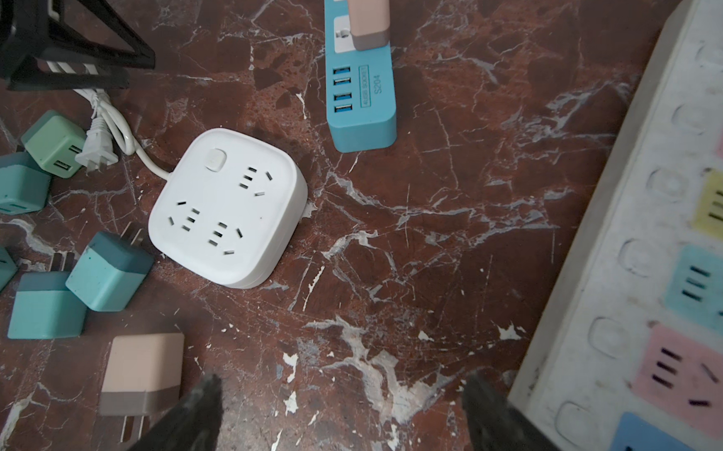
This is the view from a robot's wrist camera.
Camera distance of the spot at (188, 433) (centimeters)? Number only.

6.9

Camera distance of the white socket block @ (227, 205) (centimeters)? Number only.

19.0

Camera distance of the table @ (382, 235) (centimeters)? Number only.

20.3

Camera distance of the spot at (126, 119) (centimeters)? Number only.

26.2

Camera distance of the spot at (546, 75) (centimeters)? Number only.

22.4

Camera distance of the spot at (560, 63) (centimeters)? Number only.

22.6

